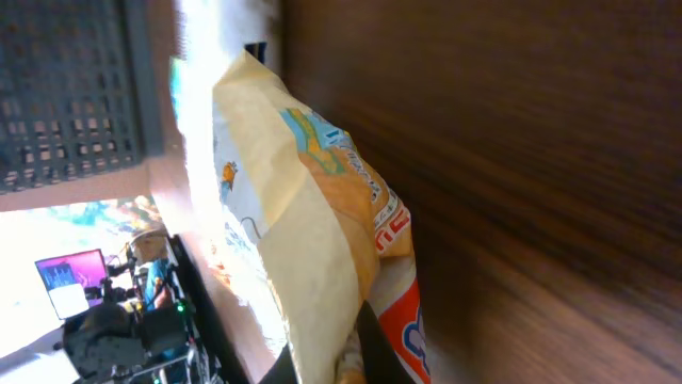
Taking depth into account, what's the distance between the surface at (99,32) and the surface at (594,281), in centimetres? 68.1
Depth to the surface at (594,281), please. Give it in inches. 3.4
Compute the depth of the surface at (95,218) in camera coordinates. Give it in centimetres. 244.4
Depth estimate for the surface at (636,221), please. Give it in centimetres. 7.7
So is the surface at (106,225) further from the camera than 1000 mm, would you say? Yep
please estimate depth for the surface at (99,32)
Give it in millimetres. 535
